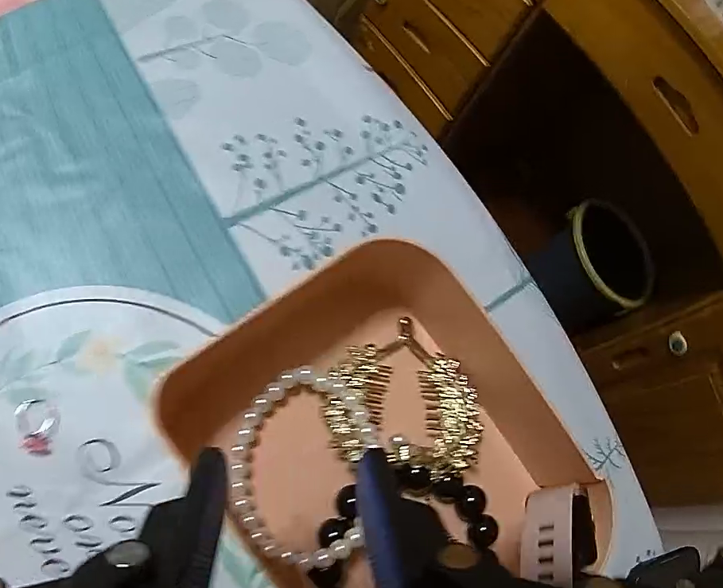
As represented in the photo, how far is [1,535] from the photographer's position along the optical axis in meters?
0.145

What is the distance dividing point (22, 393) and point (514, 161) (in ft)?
3.923

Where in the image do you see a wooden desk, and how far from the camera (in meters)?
(647, 64), 0.534 meters

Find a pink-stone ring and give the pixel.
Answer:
(38, 426)

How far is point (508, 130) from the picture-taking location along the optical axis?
1.004 meters

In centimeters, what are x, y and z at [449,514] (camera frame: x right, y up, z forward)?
(4.3, -9.9, 20.6)

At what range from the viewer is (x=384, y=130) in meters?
0.279

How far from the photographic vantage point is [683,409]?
67.8 cm

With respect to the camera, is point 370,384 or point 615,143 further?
point 615,143

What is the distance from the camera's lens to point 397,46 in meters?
0.933

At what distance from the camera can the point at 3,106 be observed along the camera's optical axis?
0.215m

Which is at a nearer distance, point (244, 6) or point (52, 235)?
point (52, 235)

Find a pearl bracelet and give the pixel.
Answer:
[245, 446]

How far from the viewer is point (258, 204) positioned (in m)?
0.237

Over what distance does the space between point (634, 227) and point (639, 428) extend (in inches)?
17.59

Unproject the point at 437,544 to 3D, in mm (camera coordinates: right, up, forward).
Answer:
(16, -46, 82)

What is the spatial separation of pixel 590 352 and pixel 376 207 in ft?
2.453

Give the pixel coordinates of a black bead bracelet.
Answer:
(472,506)

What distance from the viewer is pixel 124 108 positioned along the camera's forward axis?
0.773 ft

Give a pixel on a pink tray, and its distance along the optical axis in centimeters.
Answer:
(372, 253), 20.0 centimeters

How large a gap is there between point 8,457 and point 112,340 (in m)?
0.071

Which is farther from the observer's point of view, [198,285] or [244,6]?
[244,6]
